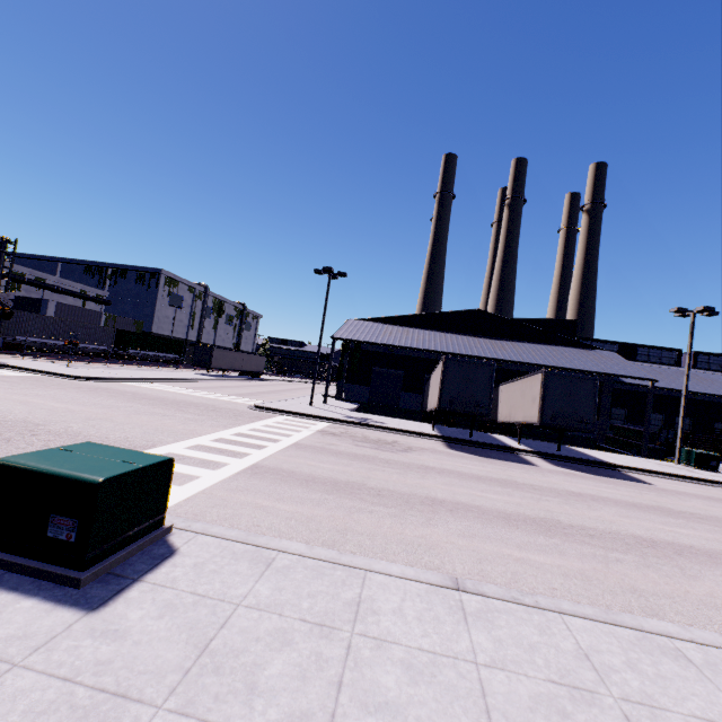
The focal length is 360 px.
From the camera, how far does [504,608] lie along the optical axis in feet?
14.9

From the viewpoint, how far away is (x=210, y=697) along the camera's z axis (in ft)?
9.19

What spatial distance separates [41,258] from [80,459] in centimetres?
8157

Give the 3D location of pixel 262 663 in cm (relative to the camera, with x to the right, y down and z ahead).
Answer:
(-87, 267, 318)

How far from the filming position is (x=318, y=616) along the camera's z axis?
390cm

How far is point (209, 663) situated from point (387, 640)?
1.70 m

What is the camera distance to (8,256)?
65.2m

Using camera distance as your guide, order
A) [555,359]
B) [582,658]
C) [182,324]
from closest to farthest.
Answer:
[582,658] < [555,359] < [182,324]

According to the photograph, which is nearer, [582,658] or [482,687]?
[482,687]

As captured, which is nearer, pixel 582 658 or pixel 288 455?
pixel 582 658

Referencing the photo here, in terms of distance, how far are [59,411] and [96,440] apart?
191 inches

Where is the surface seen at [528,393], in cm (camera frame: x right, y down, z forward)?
(926, 178, 1995)

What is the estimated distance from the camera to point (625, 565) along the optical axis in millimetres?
7012

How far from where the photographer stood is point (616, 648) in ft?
13.4

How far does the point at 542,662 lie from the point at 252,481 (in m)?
6.78

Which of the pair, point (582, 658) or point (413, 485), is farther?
point (413, 485)

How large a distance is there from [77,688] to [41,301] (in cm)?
5815

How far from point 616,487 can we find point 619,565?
890cm

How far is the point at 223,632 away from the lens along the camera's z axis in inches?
137

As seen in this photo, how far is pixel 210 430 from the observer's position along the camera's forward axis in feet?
45.7

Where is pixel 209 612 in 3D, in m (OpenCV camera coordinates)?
(-1.57, 2.59, 3.73)

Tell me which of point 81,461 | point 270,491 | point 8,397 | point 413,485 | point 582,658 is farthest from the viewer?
point 8,397

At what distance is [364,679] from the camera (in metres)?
3.18
